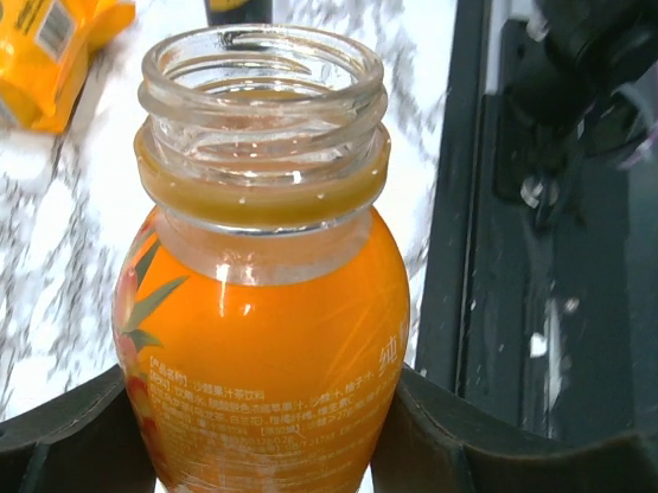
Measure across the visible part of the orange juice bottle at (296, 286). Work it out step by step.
Physical size ≈ 5.4 cm
Opposite edges: (117, 286), (407, 286)
Size in the image = 407 − 117 = 290 px
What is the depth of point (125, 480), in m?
0.104
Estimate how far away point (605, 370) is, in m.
0.338
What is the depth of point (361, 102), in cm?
5.8
